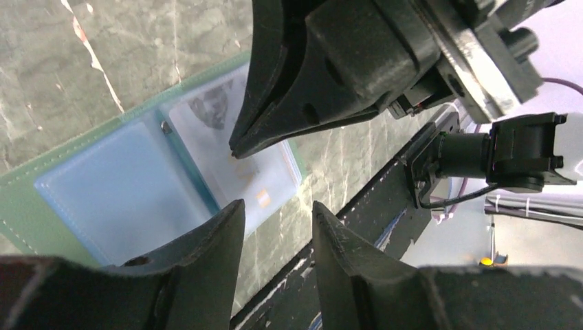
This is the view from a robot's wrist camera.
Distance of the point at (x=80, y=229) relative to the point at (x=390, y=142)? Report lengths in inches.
12.0 inches
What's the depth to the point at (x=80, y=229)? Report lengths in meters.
0.135 meters
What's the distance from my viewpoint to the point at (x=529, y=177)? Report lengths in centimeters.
33.7 centimeters
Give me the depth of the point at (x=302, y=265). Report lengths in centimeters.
24.5 centimeters
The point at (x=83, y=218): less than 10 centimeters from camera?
no
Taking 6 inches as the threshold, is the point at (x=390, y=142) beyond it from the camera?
yes
